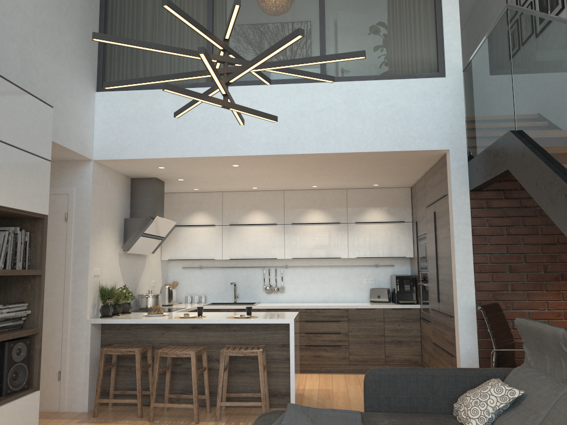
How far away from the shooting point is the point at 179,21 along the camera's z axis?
501cm

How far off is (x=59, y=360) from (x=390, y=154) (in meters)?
3.72

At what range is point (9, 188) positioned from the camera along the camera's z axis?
3027 mm

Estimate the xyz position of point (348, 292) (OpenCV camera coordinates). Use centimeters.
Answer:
(90, 112, 686)

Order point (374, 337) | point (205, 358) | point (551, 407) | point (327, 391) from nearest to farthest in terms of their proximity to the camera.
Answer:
point (551, 407) → point (205, 358) → point (327, 391) → point (374, 337)

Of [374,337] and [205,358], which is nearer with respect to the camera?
[205,358]

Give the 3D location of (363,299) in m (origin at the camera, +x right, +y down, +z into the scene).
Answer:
(1.11, 1.21, 6.82)

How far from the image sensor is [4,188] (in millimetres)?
2979

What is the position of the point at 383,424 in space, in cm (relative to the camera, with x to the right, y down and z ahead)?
(57, 121, 280)

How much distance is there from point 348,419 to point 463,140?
9.39 ft

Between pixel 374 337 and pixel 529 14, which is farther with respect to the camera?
pixel 374 337

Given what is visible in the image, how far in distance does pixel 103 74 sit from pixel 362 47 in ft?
8.61

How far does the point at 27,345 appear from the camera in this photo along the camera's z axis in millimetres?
3249

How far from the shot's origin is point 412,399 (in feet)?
10.2

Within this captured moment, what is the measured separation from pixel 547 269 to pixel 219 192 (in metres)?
4.16

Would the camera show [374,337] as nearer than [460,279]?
No

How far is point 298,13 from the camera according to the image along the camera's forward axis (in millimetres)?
4911

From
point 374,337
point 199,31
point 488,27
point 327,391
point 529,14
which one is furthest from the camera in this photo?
point 488,27

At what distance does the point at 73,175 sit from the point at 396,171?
3.45 metres

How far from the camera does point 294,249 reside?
6.67 meters

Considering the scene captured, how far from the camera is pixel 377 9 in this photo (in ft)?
15.9

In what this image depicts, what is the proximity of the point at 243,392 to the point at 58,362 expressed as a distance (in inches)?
70.1

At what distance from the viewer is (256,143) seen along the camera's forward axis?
4743 millimetres
